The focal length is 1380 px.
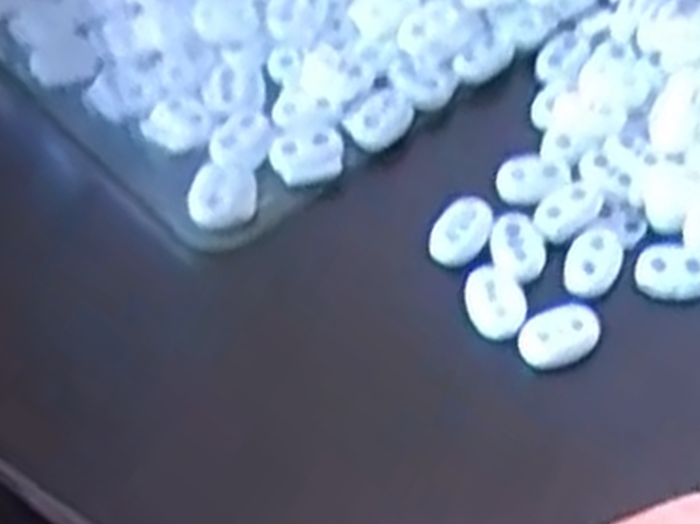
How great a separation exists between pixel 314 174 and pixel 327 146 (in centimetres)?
1.1

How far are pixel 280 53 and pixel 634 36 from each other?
0.116 m

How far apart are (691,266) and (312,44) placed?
148 millimetres

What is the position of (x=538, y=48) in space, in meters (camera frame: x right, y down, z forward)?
(0.062, -0.070, 0.457)

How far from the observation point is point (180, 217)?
42.4 centimetres

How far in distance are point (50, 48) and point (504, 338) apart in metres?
0.195

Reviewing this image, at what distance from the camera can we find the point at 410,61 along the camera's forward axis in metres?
0.452

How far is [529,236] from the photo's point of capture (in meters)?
0.406

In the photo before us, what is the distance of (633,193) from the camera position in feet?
1.361

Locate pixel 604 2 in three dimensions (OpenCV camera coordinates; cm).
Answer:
(8.5, -8.6, 46.3)

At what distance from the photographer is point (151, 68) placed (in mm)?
464

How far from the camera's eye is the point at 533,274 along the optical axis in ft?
1.311

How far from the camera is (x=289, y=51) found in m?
0.460

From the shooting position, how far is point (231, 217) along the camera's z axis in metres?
0.424

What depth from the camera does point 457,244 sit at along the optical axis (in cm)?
40.9

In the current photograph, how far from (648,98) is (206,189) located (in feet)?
0.457

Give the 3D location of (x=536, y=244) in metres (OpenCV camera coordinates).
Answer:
(0.055, -0.005, 0.404)
